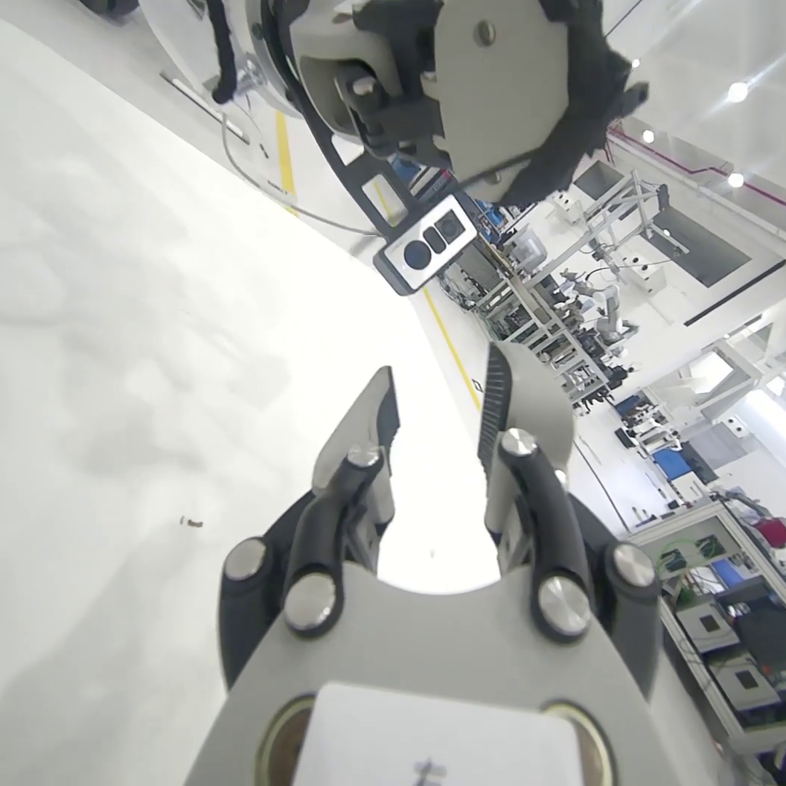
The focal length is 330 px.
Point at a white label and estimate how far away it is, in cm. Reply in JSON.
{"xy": [367, 735], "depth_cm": 4.3}
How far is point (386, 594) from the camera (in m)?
0.058
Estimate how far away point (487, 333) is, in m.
4.211
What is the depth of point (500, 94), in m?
0.100
